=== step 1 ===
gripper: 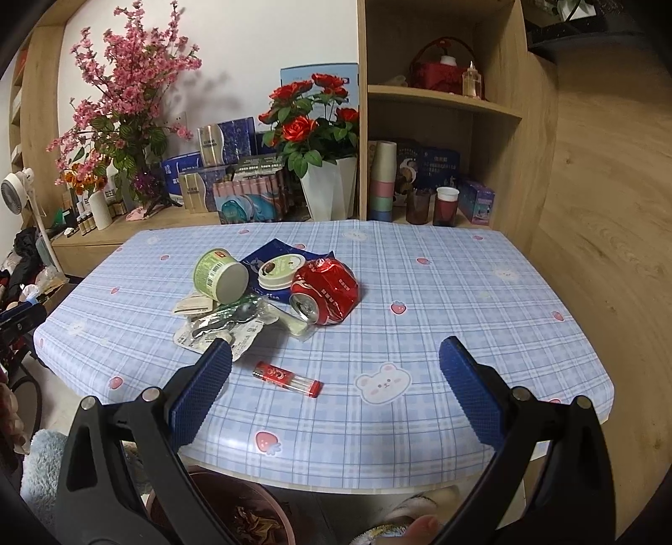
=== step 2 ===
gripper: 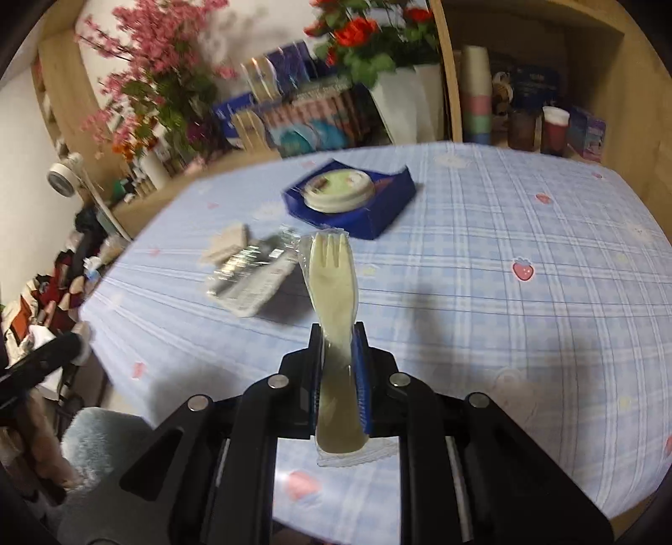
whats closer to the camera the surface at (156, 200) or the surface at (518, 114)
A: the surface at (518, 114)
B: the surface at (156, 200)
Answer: A
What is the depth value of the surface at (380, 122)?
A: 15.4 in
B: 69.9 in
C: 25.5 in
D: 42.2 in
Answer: C
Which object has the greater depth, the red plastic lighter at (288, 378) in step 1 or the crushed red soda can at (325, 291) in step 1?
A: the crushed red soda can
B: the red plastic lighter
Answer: A
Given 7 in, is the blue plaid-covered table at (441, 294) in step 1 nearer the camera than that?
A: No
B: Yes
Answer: A
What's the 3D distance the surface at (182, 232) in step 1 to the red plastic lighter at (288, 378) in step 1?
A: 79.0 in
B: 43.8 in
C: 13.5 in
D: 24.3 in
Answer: D
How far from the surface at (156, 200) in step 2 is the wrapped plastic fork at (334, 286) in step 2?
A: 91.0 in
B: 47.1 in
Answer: B
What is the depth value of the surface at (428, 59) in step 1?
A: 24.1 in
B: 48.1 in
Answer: A
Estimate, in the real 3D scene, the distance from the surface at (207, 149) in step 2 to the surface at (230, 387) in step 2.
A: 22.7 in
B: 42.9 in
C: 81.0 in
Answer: B
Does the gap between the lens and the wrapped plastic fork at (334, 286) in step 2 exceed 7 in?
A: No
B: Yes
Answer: A
